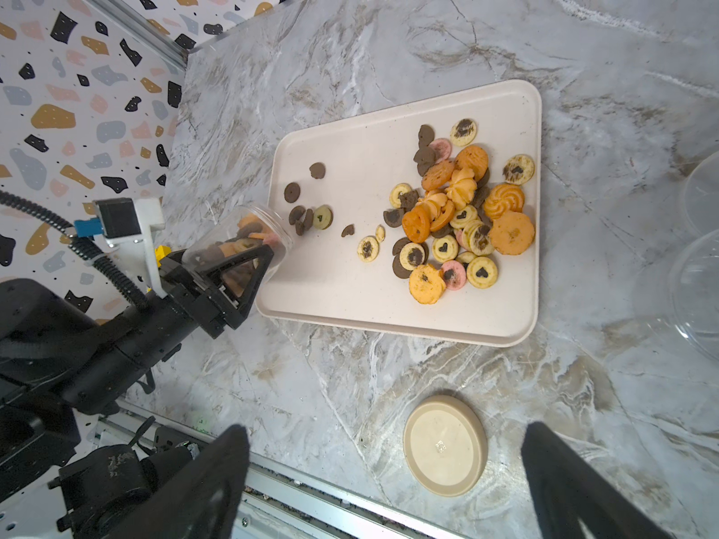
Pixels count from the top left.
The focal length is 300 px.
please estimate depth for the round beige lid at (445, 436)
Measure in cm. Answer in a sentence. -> Relative to the camera, the round beige lid at (445, 436) sits at a depth of 29.4cm.
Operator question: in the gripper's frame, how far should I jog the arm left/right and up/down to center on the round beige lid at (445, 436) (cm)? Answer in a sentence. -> Aligning the claw with the round beige lid at (445, 436) in gripper coordinates takes 5.5cm right and 18.1cm down.
